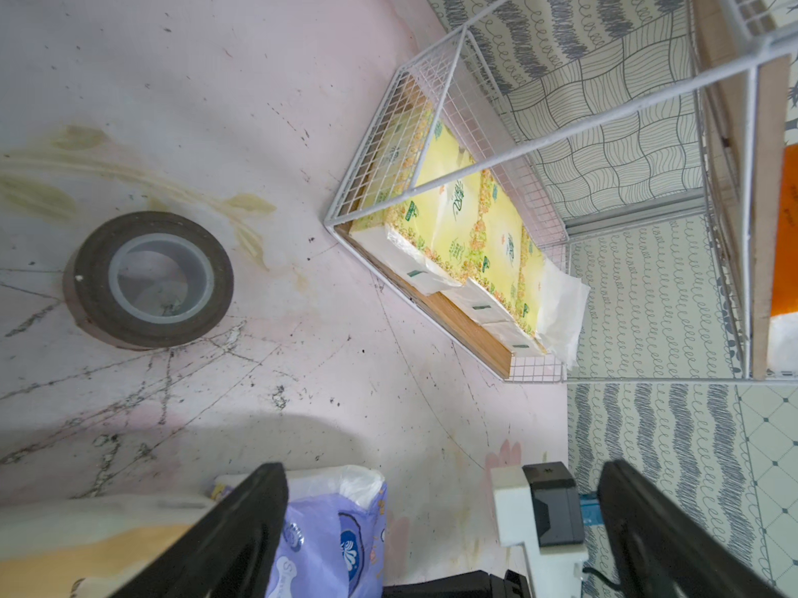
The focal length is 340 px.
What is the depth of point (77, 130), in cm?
15.3
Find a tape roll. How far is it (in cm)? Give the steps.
Pixel: (149, 271)
Endpoints: (148, 211), (148, 348)
Size in pixels = 348 - 211 = 137 px
Physical size ≈ 5.6 cm
Distance = focal length · physical size / size in pixels = 340 · 5.6 / 137 = 13.9 cm
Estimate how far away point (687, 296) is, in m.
0.666
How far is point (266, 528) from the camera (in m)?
0.086
